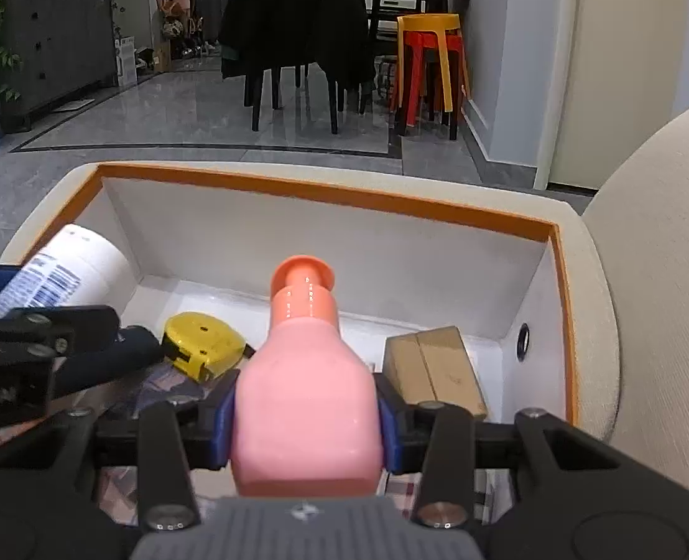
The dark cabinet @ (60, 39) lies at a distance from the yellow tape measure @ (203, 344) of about 315.5 centimeters.
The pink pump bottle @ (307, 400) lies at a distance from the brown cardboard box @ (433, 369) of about 15.3 centimeters.
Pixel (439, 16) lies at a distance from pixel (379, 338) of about 197.5 centimeters.
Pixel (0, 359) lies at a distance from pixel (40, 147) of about 256.2 centimeters.
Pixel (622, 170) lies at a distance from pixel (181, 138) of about 203.8 centimeters.
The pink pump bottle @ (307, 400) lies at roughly 11.0 centimeters from the camera.
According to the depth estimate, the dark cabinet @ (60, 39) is 234.4 centimeters from the camera.
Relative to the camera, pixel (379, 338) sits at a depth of 33.0 centimeters.
